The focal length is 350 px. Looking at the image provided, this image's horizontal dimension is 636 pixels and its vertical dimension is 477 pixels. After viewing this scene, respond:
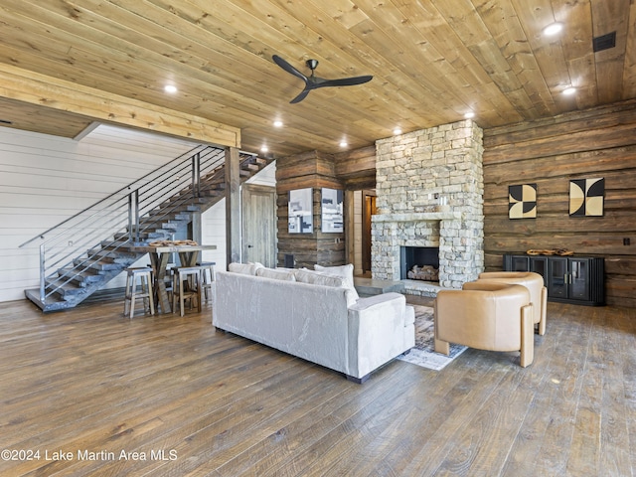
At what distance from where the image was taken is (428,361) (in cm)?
320

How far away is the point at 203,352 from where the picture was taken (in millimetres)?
3541

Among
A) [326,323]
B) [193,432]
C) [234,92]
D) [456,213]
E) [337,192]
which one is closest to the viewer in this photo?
[193,432]

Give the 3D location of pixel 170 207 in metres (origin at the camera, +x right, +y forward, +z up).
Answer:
(-3.08, 7.29, 0.65)

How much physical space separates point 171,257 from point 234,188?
9.22 ft

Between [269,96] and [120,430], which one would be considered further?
[269,96]

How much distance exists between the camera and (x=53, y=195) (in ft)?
21.2

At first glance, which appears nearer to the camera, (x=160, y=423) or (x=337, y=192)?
(x=160, y=423)

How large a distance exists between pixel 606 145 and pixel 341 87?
4153 millimetres

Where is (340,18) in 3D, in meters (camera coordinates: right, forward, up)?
(0.19, 2.99, 1.89)

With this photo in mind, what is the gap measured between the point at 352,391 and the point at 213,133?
4586 millimetres

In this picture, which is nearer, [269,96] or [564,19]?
[564,19]

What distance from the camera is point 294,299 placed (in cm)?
322

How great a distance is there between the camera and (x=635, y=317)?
457 cm

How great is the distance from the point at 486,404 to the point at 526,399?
0.32 metres

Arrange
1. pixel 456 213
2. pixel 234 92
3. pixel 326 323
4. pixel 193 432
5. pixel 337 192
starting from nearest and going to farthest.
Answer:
pixel 193 432 < pixel 326 323 < pixel 234 92 < pixel 456 213 < pixel 337 192

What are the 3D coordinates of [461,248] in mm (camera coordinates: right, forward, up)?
(2444, 5941, -178)

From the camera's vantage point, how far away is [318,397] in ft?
8.45

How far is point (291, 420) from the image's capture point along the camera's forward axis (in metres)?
2.26

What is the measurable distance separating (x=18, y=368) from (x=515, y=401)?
4.16 m

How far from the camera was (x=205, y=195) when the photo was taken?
23.7 feet

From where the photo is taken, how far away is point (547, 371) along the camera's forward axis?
2.98 m

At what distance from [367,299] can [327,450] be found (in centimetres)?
134
